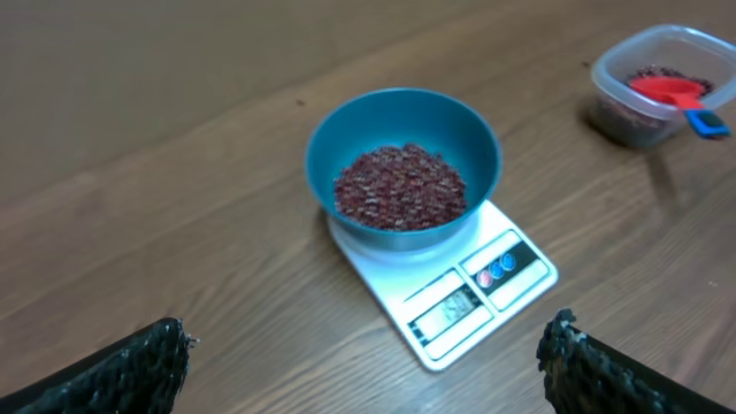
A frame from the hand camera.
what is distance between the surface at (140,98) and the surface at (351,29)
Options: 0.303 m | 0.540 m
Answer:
0.303 m
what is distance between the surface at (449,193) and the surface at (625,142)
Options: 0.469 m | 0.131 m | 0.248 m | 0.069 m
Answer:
0.248 m
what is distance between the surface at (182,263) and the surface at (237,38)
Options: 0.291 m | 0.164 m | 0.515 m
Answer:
0.291 m
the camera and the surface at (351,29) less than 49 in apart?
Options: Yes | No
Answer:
Yes
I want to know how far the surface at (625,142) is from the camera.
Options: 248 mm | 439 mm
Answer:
439 mm
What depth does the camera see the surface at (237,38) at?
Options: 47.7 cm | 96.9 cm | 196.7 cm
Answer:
47.7 cm
